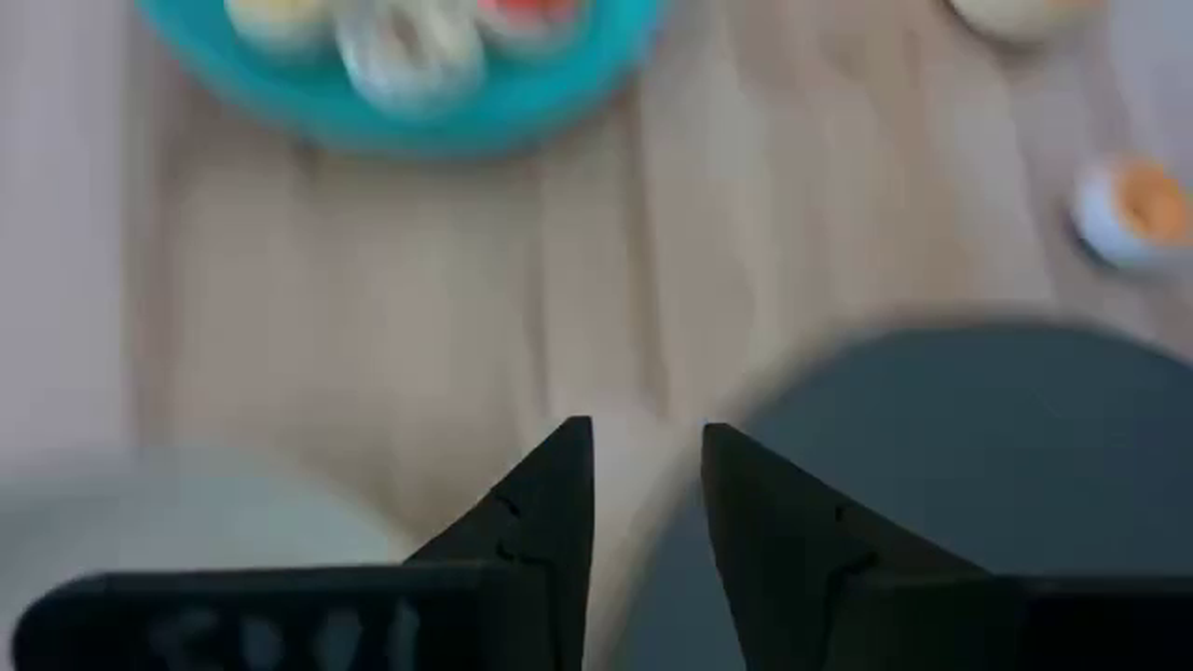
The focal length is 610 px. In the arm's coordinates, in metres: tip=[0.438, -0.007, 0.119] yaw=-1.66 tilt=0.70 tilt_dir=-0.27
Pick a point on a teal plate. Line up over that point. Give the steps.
Teal plate: pixel (541, 94)
Going straight down, the gripper lands at: (585, 496)
Error right in the image ≈ -0.021 m
Error up in the image ≈ 0.147 m
Image right, in the arm's axes = (cos(yaw), sin(yaw)) = (cos(-1.66), sin(-1.66)) = (-0.089, -0.996)
Image up, in the arm's axes = (-sin(yaw), cos(yaw)) = (0.996, -0.089)
Move = error right × image right + error up × image up = -0.021 × (-0.089, -0.996) + 0.147 × (0.996, -0.089) = (0.148, 0.008) m
Target = tip + move = (0.438, -0.007) + (0.148, 0.008) = (0.586, 0.001) m
Length of the move = √(0.148² + 0.008²) = 0.148 m
Lined up before moving (within 0.02 m)? 0.148 ≥ 0.02, so no
